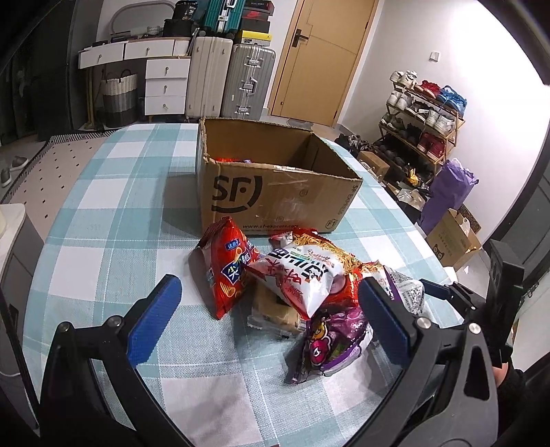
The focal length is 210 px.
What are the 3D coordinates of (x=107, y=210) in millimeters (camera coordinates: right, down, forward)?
(-281, -15, 286)

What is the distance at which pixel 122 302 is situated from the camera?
0.639 feet

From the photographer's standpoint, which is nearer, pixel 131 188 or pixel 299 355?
pixel 299 355

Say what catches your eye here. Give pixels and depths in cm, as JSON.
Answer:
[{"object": "white noodle-snack bag", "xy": [302, 275], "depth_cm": 18.6}, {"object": "open cardboard box", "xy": [275, 193], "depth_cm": 28.2}, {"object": "purple bag", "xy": [329, 344], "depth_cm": 17.9}, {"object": "checked tablecloth", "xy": [113, 213], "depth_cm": 28.6}, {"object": "red chip bag", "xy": [228, 272], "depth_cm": 22.5}, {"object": "shoe rack", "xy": [422, 120], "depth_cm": 159.7}]

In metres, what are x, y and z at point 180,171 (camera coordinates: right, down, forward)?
(-0.187, -0.099, 0.409)

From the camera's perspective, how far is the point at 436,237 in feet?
4.89

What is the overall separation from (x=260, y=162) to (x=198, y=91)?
2107 mm

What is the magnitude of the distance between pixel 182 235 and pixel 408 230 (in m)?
0.52

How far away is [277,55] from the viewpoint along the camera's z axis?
8.232ft

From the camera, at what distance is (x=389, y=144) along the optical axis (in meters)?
2.32

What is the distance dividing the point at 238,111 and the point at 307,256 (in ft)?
8.14

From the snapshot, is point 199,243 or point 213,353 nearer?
point 213,353

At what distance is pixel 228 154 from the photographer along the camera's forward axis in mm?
431

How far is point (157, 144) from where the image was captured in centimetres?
47.5

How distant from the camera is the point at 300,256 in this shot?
209mm

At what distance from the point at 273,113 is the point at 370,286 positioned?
358.1 cm

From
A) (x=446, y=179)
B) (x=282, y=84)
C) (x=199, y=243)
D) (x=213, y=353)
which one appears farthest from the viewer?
(x=282, y=84)

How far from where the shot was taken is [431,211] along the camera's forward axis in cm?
159.8
